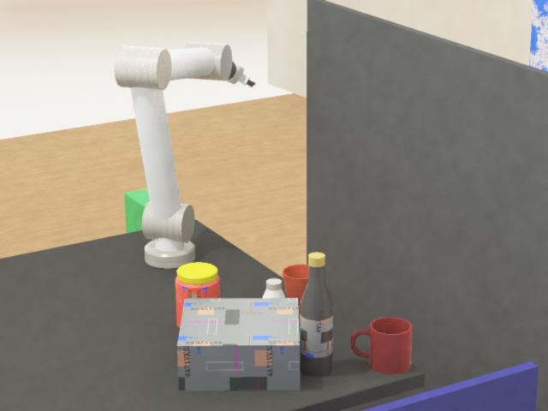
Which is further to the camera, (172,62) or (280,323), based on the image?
(172,62)

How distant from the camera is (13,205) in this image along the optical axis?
609.4cm

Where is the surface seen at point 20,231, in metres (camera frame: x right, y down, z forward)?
(-1.081, 0.111, 5.790)

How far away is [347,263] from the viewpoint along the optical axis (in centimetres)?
335.1

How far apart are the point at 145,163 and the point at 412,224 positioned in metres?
0.620

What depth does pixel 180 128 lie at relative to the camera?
7.209 m

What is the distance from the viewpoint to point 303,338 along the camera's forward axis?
2.506 meters

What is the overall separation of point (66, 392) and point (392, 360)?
60.1cm

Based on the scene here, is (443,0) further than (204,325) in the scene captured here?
Yes

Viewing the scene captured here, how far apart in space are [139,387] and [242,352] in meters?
0.207

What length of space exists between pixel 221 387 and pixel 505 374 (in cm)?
53.7

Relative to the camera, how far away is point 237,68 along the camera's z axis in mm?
3305

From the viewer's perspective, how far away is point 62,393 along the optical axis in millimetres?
2466

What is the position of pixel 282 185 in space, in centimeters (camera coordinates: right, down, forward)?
(3.8, -9.4, 633.3)

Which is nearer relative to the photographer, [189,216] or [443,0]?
[189,216]

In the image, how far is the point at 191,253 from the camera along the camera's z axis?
3.030 metres

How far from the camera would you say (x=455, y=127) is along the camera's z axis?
9.381 ft
